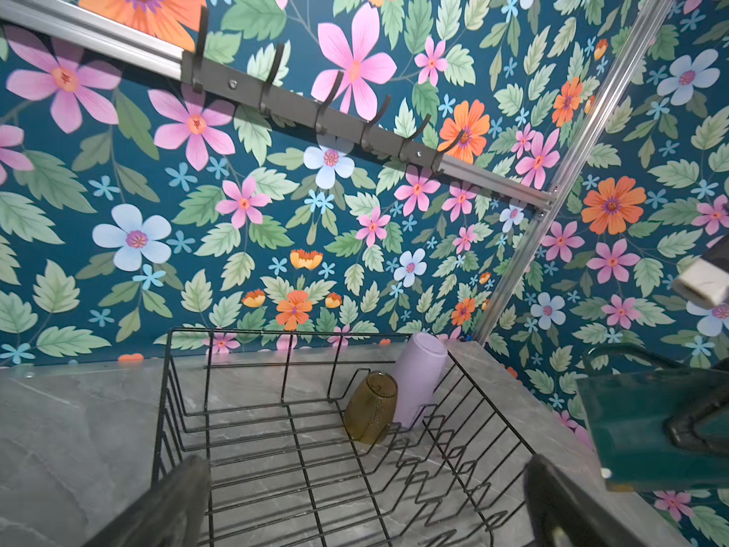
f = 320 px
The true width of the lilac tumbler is 70 mm.
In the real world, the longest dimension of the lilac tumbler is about 142 mm.
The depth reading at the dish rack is 403 mm.
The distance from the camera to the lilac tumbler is 484 mm.
